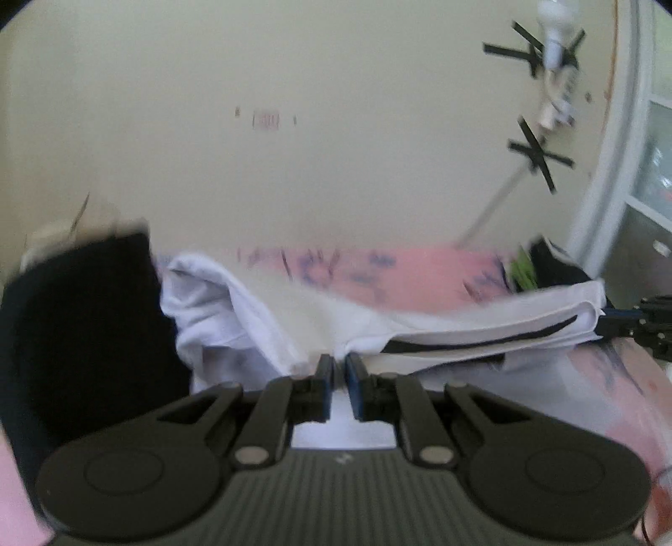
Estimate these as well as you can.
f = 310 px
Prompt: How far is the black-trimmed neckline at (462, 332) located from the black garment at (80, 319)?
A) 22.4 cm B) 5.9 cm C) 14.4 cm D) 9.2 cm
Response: A) 22.4 cm

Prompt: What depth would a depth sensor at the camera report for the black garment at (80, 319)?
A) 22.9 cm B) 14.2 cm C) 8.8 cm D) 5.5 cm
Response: B) 14.2 cm

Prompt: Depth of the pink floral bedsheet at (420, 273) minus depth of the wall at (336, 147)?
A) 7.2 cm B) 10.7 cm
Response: A) 7.2 cm

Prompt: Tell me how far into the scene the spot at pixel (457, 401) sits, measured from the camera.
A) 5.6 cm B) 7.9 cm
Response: B) 7.9 cm

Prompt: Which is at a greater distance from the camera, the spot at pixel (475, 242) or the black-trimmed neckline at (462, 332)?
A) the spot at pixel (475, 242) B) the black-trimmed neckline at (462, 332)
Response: A) the spot at pixel (475, 242)

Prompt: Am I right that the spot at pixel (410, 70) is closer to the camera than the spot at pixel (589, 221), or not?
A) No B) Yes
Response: B) Yes

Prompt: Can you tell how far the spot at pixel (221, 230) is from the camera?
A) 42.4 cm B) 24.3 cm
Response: A) 42.4 cm

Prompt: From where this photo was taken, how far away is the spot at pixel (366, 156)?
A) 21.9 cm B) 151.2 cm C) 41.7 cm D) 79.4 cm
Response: C) 41.7 cm

